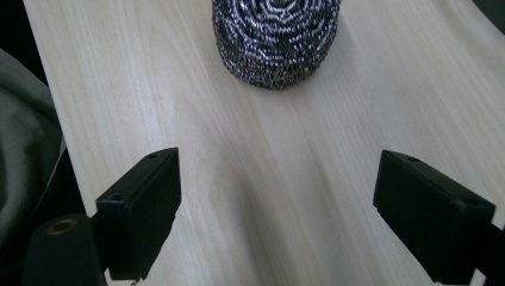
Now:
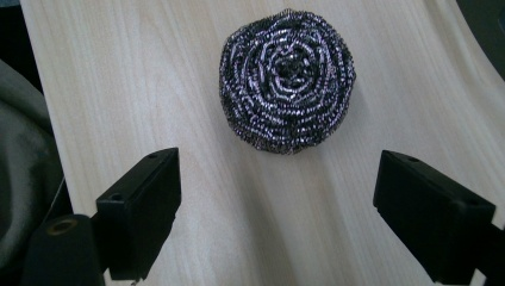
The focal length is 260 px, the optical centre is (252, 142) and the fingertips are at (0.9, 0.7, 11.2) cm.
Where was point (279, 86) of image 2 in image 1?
[269, 7]
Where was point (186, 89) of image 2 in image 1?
[180, 39]
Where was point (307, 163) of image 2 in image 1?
[300, 100]
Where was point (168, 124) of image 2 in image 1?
[164, 74]
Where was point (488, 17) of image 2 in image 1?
out of view
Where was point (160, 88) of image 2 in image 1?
[154, 39]
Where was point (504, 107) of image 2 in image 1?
[485, 37]
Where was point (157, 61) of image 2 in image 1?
[150, 14]
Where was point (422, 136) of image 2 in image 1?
[410, 69]
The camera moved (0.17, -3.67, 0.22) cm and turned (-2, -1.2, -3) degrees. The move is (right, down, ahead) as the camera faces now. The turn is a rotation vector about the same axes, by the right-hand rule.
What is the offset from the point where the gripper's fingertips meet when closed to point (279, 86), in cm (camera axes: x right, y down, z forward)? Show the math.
Match in image 1: (269, 7)
Lens distortion: small
With the camera's turn undone = (269, 7) rotated by (2, 1.2, 3) degrees = (282, -4)
Parallax in y = -4 - 86 = -90 px
Pixels from centre = -4 - 142 = -146 px
Depth = (focal length * move down - pixels from centre * move ahead) / parallax = (260 * (-3.67) - (-146) * 0.22) / (-90) = (-954.2 - (-32.12)) / (-90) = -922.08 / (-90) = 10.2 cm
Right of the camera = (x - centre x) * depth / focal length = (279 - 252) * 10.2 / 260 = 1.1 cm
Down from the camera = (y - centre y) * depth / focal length = (86 - 142) * 10.2 / 260 = -2.2 cm
From the fingertips = (right, down, depth) - fingertips = (1.1, -2.2, 10.2) - (0.9, 0.7, 11.2) = (0.2, -2.9, -1.0) cm
If I closed now, would that point be between the fingertips? no
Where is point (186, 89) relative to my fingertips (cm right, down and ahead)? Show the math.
Match in image 1: (180, 39)
Lens distortion: small
With the camera's turn undone = (180, 39) rotated by (2, 1.2, 3) degrees = (191, 25)
Parallax in y = 25 - 89 = -64 px
Pixels from centre = 25 - 142 = -117 px
Depth = (focal length * move down - pixels from centre * move ahead) / parallax = (260 * (-3.67) - (-117) * 0.22) / (-64) = (-954.2 - (-25.74)) / (-64) = -928.46 / (-64) = 14.5 cm
Right of the camera = (x - centre x) * depth / focal length = (186 - 252) * 14.5 / 260 = -3.7 cm
Down from the camera = (y - centre y) * depth / focal length = (89 - 142) * 14.5 / 260 = -3.0 cm
From the fingertips = (right, down, depth) - fingertips = (-3.7, -3.0, 14.5) - (0.9, 0.7, 11.2) = (-4.6, -3.7, 3.3) cm
If I closed now, would that point be between the fingertips? no
